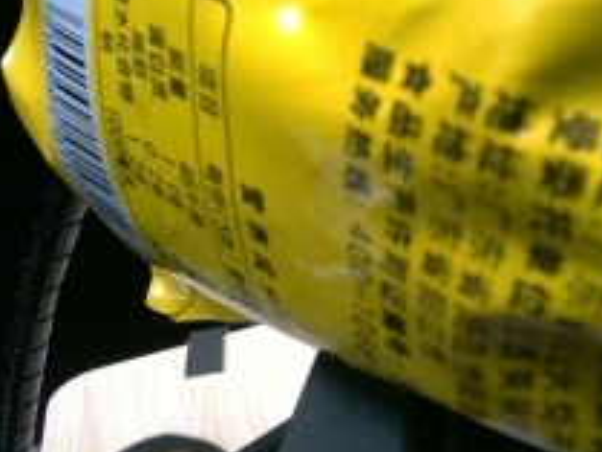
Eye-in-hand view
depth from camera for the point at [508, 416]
2.3 in
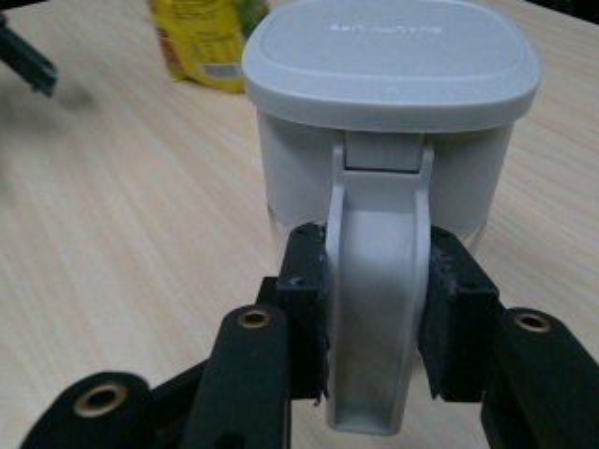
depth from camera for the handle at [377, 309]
3.5 in
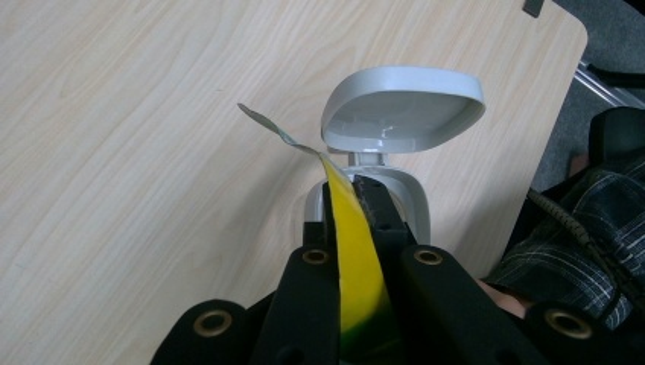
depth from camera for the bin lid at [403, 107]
6.4 in
